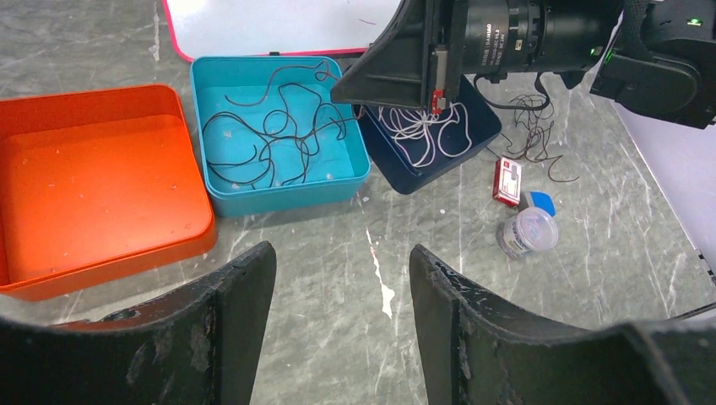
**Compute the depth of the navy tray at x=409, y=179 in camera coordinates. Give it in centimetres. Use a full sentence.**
Relative to the camera, the navy tray at x=409, y=179 sits at a depth of 46.5 centimetres.

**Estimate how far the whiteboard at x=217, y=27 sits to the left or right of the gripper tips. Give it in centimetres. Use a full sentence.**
To be in line with the whiteboard, the fingertips should slide 17.1 centimetres left.

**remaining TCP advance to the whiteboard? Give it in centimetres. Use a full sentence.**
In the pointing direction, the distance still to close between the jaws and the whiteboard is 37.3 centimetres.

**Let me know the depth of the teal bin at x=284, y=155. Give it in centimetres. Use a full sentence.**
Along the camera's viewing axis, the teal bin is 46.6 centimetres out.

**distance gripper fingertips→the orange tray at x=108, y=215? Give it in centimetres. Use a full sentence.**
Right now, the orange tray at x=108, y=215 is 34.3 centimetres from the gripper tips.

